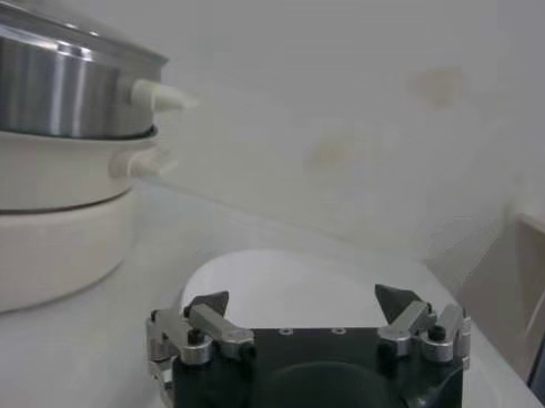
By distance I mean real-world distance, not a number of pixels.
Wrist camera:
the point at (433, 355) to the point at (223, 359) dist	3.4 inches
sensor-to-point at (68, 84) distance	9.9 inches
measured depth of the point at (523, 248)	27.7 inches
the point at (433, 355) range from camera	5.7 inches
